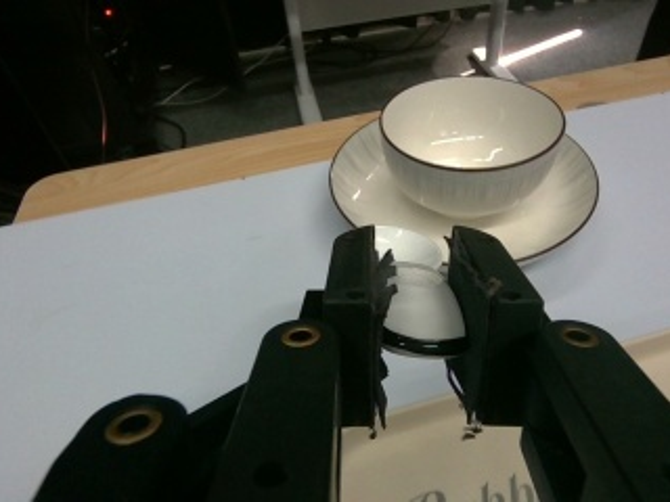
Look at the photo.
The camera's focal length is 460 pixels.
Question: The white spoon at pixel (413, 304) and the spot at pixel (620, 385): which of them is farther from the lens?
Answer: white spoon at pixel (413, 304)

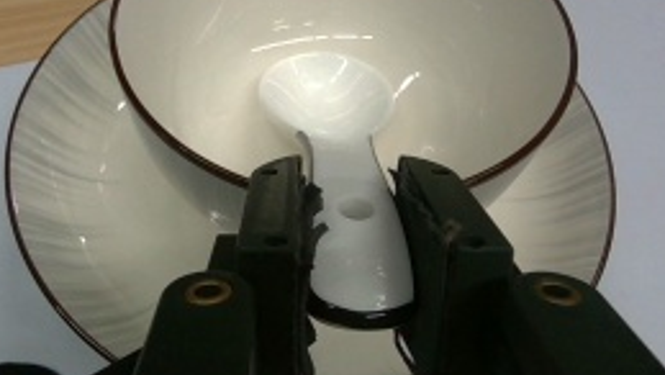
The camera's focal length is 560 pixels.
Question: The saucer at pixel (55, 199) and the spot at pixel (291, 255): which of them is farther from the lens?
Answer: saucer at pixel (55, 199)

